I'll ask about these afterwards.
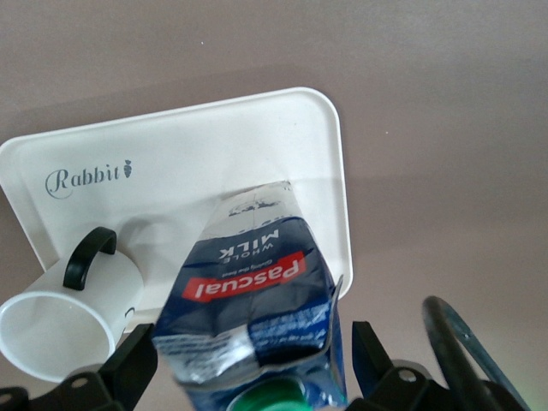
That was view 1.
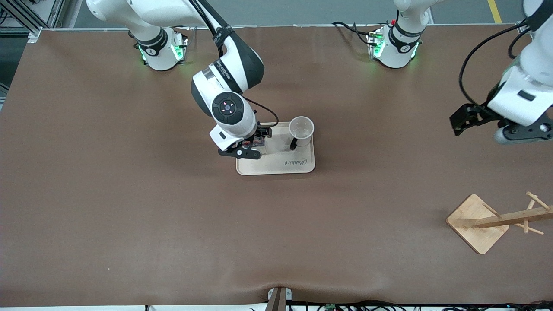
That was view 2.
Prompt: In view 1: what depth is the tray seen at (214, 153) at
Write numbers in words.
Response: twelve inches

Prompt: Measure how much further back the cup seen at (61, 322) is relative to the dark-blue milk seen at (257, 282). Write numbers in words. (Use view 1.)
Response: six inches

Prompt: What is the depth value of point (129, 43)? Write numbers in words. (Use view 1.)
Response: ten inches

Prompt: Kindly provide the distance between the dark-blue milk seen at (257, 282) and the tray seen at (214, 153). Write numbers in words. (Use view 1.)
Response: seven inches

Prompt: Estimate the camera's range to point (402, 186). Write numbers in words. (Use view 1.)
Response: twelve inches

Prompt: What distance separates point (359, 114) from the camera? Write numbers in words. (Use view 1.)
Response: eleven inches

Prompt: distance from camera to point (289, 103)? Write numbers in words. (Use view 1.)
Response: eleven inches

